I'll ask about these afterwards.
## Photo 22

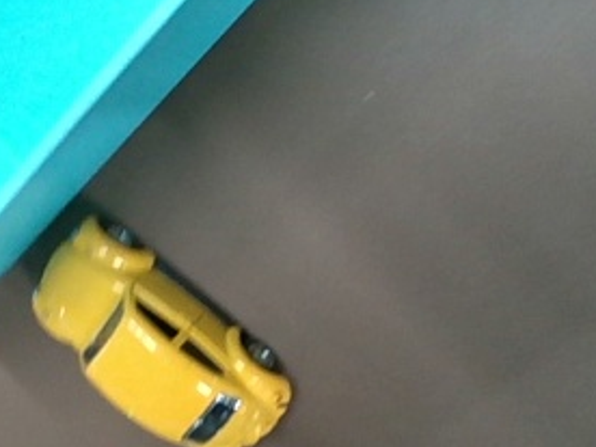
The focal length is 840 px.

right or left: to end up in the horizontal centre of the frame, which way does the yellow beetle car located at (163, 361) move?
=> Right
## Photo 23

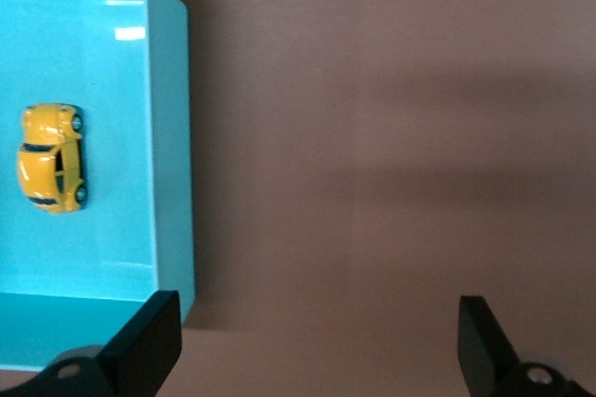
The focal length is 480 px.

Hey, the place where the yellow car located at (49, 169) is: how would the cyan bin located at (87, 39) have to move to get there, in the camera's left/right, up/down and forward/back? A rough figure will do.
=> Left: 3 centimeters, then down: 12 centimeters, then back: 1 centimeter
